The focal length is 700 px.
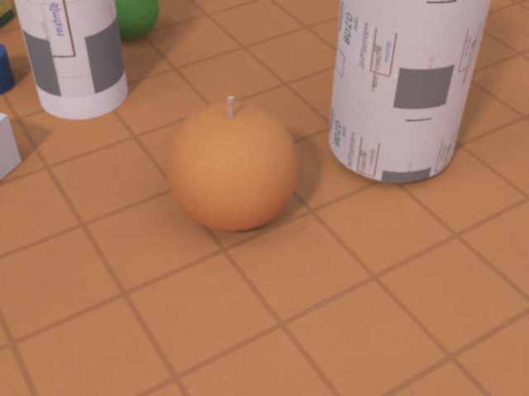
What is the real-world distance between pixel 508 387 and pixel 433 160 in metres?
0.12

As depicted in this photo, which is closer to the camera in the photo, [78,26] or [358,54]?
[358,54]

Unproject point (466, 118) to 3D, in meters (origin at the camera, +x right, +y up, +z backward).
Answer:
(0.114, 0.045, -0.398)

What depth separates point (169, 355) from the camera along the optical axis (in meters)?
0.28

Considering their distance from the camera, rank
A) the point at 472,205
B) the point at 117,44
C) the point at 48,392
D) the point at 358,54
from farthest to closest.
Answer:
the point at 117,44 > the point at 472,205 > the point at 358,54 > the point at 48,392

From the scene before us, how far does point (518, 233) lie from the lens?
33.2cm

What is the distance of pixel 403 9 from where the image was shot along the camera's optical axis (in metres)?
0.29

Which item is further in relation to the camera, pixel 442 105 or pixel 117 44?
pixel 117 44

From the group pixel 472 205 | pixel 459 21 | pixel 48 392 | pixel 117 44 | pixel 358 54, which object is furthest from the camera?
pixel 117 44

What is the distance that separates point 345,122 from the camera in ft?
1.12

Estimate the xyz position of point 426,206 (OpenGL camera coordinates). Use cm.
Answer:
(7.9, -0.4, -34.5)

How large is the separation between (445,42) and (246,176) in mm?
101

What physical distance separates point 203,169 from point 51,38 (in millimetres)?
126

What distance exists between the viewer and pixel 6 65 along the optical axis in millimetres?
405

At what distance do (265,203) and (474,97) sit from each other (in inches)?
6.90

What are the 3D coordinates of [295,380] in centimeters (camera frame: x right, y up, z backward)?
(1.2, -7.1, -27.3)

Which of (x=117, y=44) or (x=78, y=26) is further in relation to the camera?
(x=117, y=44)

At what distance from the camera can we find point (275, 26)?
1.545 ft

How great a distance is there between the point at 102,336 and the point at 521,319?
6.88 inches

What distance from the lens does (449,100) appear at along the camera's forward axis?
0.32m

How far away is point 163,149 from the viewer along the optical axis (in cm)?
37.5

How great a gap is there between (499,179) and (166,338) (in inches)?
7.43

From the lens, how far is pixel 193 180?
0.30 meters
